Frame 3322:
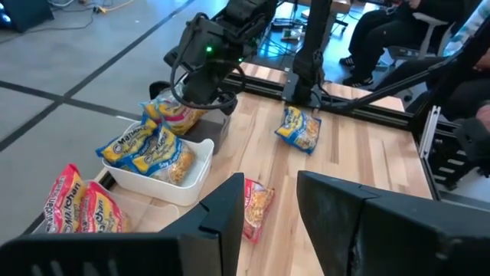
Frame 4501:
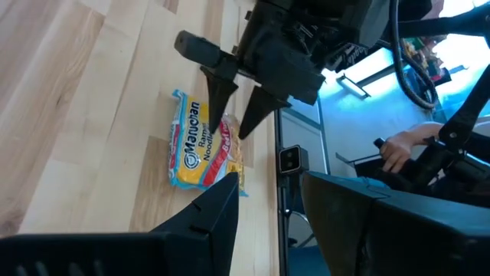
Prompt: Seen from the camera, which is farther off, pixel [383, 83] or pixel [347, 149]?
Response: Pixel [383, 83].

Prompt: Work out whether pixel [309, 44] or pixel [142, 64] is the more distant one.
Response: Pixel [142, 64].

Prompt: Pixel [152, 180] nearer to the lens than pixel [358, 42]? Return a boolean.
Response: False

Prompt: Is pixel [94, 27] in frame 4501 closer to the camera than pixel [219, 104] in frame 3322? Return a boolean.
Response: True

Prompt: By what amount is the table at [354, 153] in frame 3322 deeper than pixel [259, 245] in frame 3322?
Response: 0.208 meters.

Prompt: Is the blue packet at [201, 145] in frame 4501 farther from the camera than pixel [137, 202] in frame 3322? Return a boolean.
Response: False

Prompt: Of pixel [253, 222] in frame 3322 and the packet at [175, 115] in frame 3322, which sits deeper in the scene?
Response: The packet at [175, 115] in frame 3322.

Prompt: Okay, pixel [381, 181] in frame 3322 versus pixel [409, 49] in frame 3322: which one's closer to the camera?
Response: Pixel [381, 181] in frame 3322.

